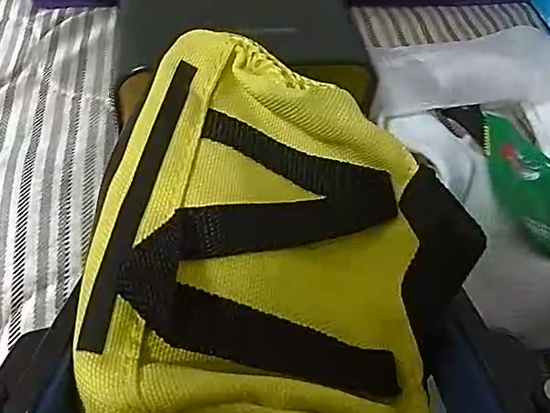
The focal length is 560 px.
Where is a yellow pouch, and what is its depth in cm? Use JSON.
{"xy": [270, 257], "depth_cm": 10.0}
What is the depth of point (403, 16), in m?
0.29
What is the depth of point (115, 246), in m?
0.10
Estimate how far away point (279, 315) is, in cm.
9.3
